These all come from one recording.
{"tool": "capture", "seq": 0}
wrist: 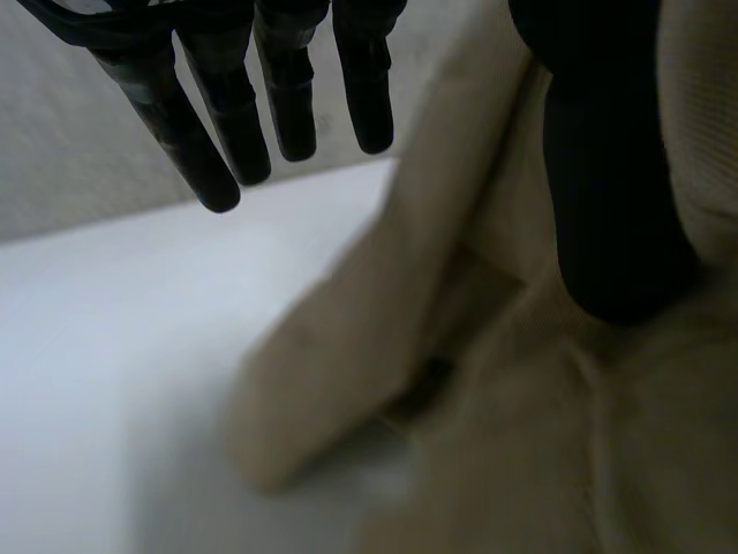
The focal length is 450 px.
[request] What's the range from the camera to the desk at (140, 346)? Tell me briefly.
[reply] About 41.0 centimetres.
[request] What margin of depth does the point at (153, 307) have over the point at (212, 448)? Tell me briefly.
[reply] Around 10.5 centimetres deeper.
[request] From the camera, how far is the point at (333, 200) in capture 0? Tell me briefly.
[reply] Roughly 61.0 centimetres.
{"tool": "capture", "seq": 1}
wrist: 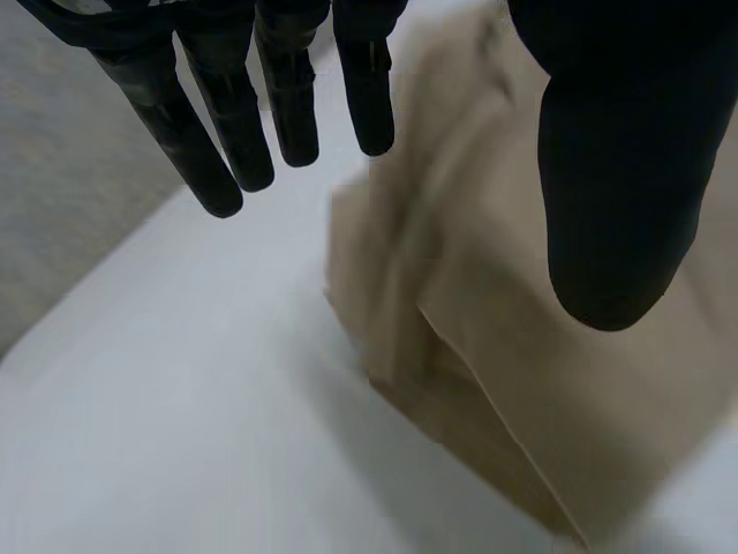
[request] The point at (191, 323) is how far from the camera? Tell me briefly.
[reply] The camera is 45.1 centimetres from the point at (191, 323).
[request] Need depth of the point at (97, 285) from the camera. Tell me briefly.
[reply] It's about 56.4 centimetres away.
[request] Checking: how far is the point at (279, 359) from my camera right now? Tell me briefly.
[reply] Maybe 38.1 centimetres.
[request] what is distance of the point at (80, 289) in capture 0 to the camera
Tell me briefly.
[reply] Looks like 46.1 centimetres.
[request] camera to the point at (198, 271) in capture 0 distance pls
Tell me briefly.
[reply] It's 48.9 centimetres away.
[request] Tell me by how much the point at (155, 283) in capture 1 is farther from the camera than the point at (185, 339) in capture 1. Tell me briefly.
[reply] Close to 7.6 centimetres.
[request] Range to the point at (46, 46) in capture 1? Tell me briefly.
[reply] Around 50.9 centimetres.
